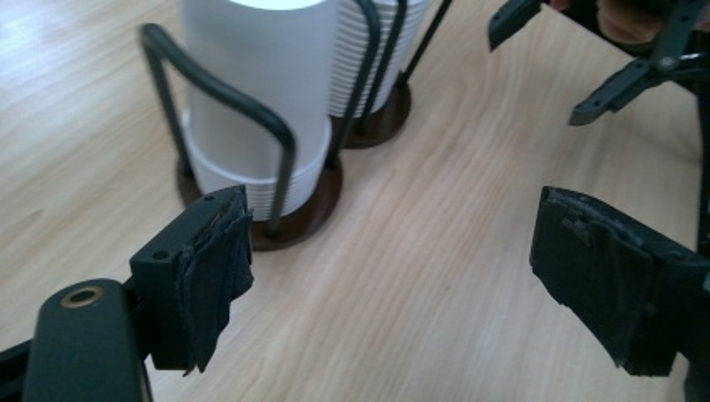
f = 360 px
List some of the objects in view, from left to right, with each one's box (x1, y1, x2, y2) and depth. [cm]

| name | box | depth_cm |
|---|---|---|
| black metal cup holder | [141, 23, 343, 251] | 22.2 |
| white paper cup stack | [183, 0, 338, 221] | 12.4 |
| black metal cup holder | [328, 0, 452, 164] | 27.6 |
| white paper cup stack | [330, 0, 429, 117] | 21.0 |

